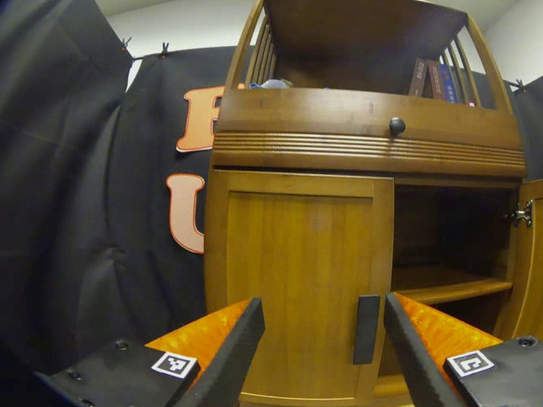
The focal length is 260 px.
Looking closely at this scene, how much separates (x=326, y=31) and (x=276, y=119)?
53.6 centimetres

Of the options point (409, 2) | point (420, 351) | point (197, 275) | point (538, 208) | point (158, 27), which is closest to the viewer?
point (420, 351)

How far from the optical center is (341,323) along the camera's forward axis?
0.355 m

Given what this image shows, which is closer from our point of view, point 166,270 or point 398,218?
point 398,218

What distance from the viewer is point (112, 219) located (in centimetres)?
88.6

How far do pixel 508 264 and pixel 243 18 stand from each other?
9.141ft

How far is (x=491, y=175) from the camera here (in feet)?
1.030

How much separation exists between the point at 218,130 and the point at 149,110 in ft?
2.713

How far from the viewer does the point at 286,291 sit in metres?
0.371

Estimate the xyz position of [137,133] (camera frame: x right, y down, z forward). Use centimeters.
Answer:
(-58.9, -31.2, 96.6)

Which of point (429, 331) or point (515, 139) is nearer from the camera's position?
point (429, 331)

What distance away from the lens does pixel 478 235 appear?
449 millimetres

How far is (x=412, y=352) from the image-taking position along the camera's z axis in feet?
0.268

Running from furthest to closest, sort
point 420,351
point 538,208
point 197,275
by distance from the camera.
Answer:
point 197,275
point 538,208
point 420,351

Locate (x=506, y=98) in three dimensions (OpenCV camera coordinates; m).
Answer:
(0.489, -0.249, 0.332)

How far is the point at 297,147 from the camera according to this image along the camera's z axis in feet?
1.211

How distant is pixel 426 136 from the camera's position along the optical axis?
340 mm

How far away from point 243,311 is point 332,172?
27.5cm

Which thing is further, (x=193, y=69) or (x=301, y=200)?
(x=193, y=69)

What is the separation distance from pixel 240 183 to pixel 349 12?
2.157 feet

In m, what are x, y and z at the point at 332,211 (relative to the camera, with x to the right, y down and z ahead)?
(0.087, 0.014, 0.365)

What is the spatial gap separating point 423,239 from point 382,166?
0.439 metres

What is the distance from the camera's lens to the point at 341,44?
66.9cm
